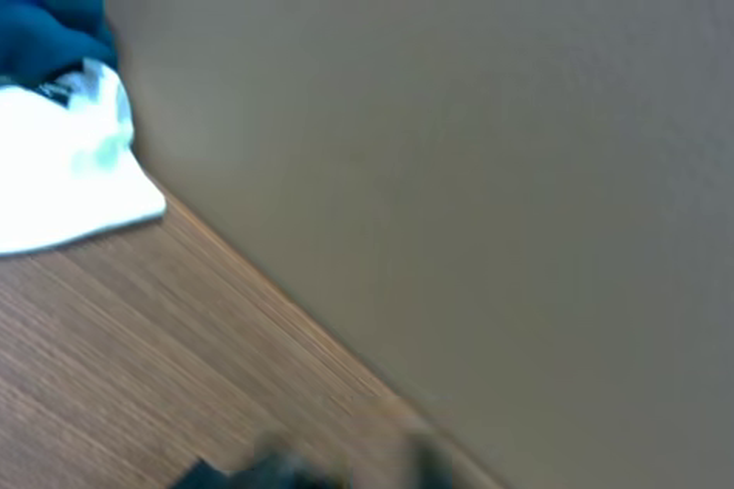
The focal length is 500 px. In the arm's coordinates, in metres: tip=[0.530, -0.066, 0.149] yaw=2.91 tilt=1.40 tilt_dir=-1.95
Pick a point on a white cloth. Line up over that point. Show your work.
White cloth: at (0, 172)
Spot straight below the gripper: below the image
Error right in the image ≈ -0.111 m
Error up in the image ≈ 0.170 m
Image right, in the arm's axes = (cos(yaw), sin(yaw)) = (cos(2.91), sin(2.91)) = (-0.973, 0.230)
Image up, in the arm's axes = (-sin(yaw), cos(yaw)) = (-0.230, -0.973)
Move = error right · image right + error up · image up = -0.111 · (-0.973, 0.230) + 0.170 · (-0.230, -0.973) = (0.069, -0.191) m
New position = tip + move = (0.530, -0.066) + (0.069, -0.191) = (0.599, -0.257) m
Distance to move = √(0.069² + (-0.191)²) = 0.203 m
Lined up to begin with (within 0.02 m)? 0.203 ≥ 0.02, so no
